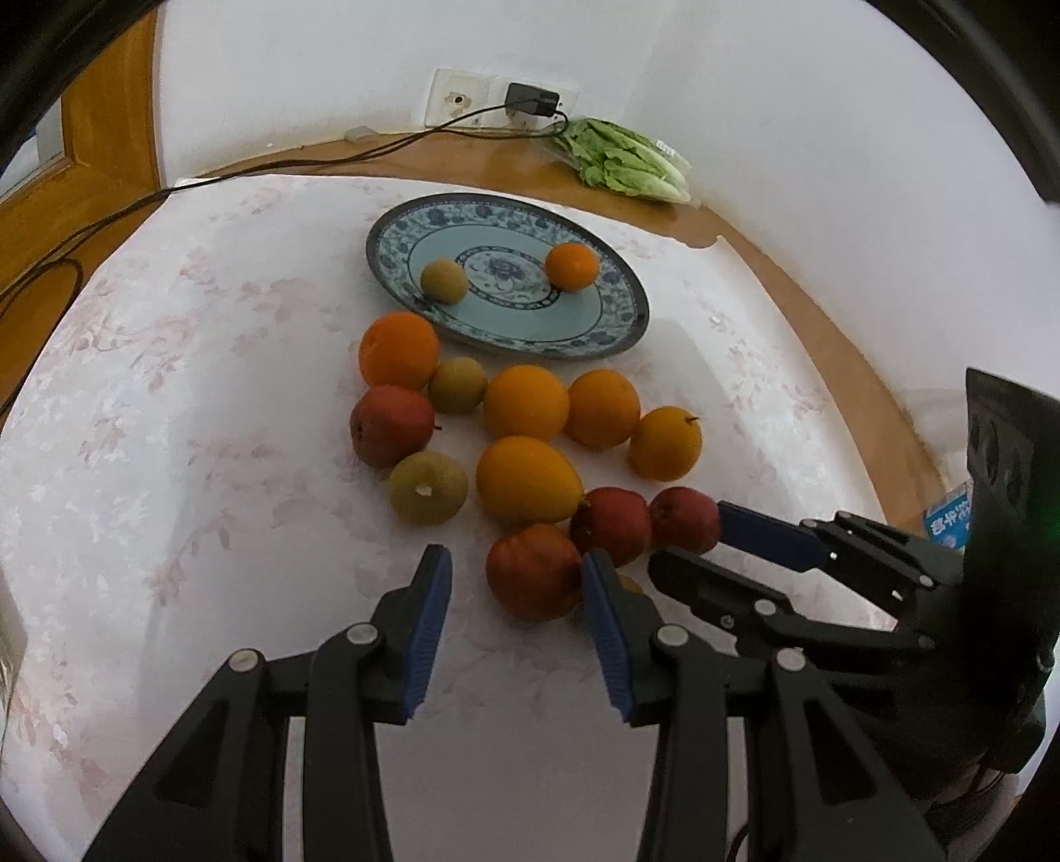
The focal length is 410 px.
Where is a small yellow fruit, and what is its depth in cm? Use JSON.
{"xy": [668, 438], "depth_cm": 16.4}
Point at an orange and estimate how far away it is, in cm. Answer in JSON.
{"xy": [399, 345], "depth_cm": 14.9}
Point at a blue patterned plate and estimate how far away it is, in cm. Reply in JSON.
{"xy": [502, 241], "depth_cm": 25.5}
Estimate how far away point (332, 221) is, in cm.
23.1
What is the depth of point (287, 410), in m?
0.15
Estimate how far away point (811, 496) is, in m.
0.22
